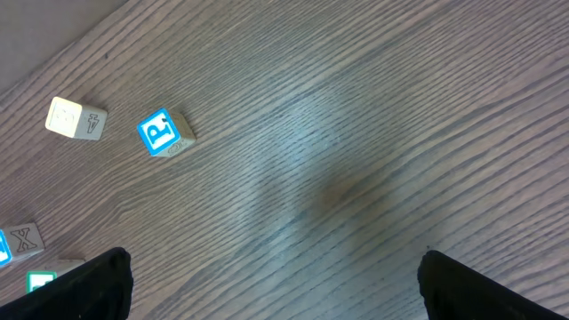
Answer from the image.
[INFO] the cube at pixel (76,120) side relative to gripper (left/right): Left.
[INFO] the cube at pixel (76,120) approach-axis distance ahead of gripper: 6 inches.
